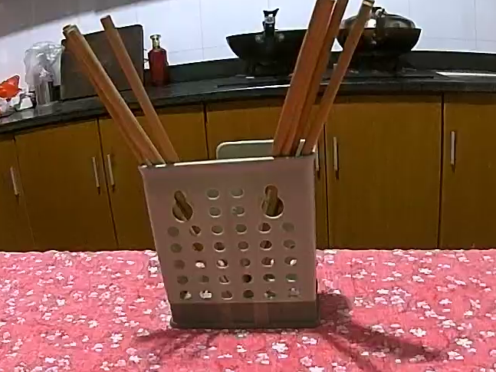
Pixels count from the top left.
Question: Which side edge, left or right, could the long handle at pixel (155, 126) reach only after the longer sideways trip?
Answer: right

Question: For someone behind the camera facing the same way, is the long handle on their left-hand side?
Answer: yes

